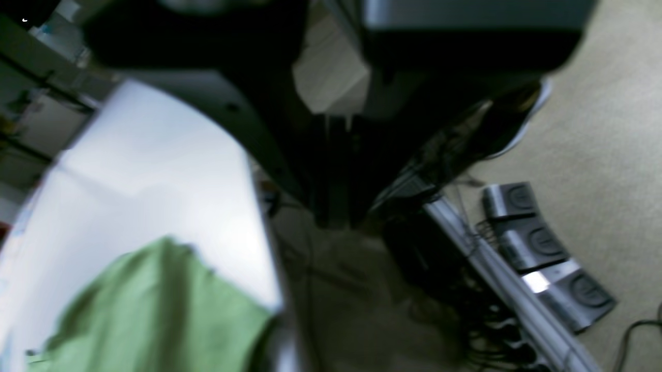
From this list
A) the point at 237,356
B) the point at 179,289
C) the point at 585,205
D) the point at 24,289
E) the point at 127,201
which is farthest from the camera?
the point at 585,205

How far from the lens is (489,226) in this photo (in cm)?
73.6

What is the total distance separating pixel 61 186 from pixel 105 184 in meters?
0.359

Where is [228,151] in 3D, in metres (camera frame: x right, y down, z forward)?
(-0.090, -0.031, 0.242)

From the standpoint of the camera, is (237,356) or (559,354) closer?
(237,356)

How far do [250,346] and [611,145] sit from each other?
3.045 feet

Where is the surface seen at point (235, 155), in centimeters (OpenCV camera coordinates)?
(-8.0, -2.6, 23.2)

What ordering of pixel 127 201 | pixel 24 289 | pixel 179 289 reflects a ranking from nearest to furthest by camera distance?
pixel 179 289 < pixel 127 201 < pixel 24 289

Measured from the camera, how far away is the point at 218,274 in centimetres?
17.2

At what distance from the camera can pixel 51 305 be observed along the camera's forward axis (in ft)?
1.102

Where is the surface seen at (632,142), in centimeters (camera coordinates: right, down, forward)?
(72.7, -10.5, 65.3)

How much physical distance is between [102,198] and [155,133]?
0.410 feet

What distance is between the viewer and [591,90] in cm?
75.6

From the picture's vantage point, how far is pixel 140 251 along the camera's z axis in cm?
22.0

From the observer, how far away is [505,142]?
0.801 metres

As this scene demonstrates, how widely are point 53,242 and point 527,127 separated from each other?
1123 mm

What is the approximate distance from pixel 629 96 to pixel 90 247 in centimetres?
116.2

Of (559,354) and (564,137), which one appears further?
(564,137)

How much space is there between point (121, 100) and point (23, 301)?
483 millimetres

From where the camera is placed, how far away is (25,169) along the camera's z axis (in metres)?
2.940

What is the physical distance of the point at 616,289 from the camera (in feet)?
1.845

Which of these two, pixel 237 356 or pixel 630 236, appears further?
pixel 630 236

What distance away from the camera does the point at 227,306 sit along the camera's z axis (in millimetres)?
148
